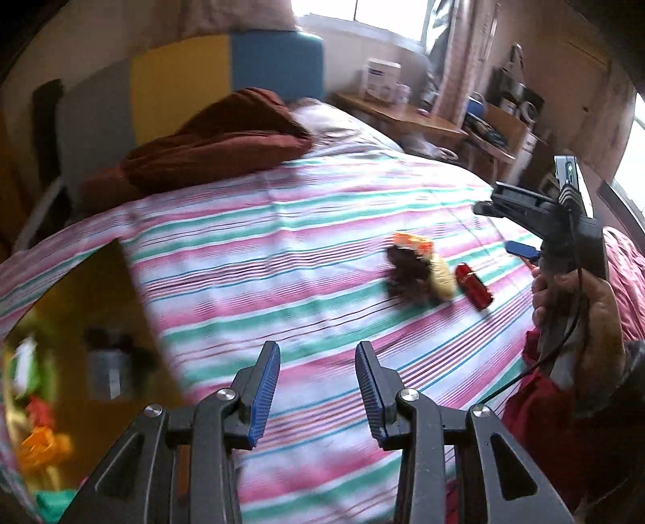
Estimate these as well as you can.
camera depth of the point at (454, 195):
0.479 metres.
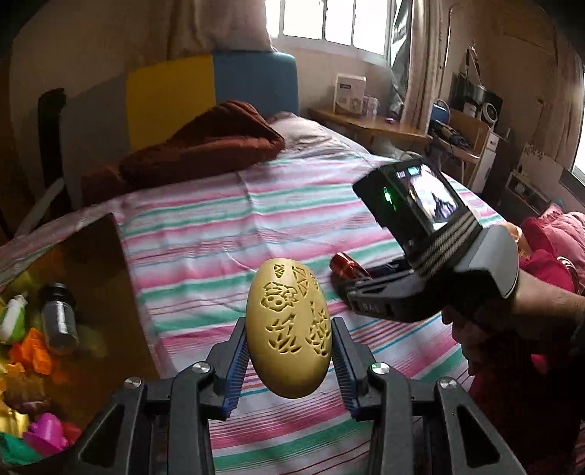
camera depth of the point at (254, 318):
0.101 metres.
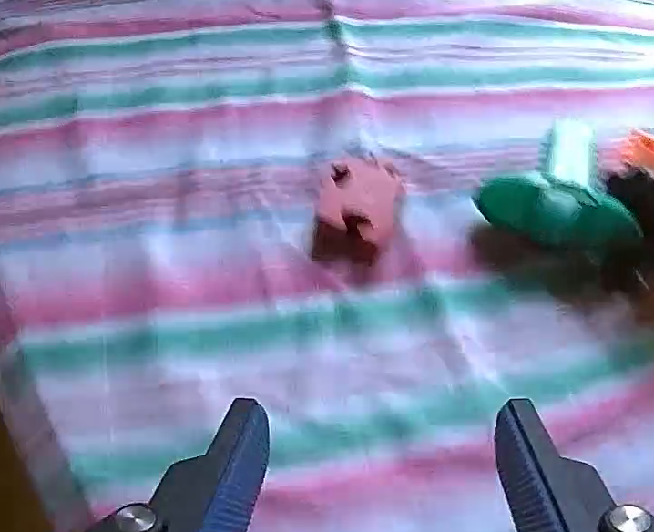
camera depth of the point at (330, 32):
0.309 metres.
